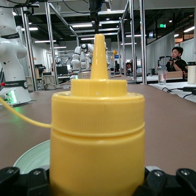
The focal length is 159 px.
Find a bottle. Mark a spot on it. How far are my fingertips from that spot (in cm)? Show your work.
Where the fingertips would meet: at (102, 156), depth ≈ 16.4 cm
Bottle: at (98, 139), depth ≈ 8.2 cm
Forward = object depth − fingertip depth = 8.2 − 16.4 = -8.2 cm
Right of the fingertips ≈ 0.3 cm
Down from the fingertips ≈ -3.9 cm
Distance = √(forward² + right² + down²) = √((-8.2)² + 0.3² + (-3.9)²) = 9.1 cm
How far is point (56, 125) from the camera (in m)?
0.09
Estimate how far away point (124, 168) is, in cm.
8.6
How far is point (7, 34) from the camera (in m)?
0.91
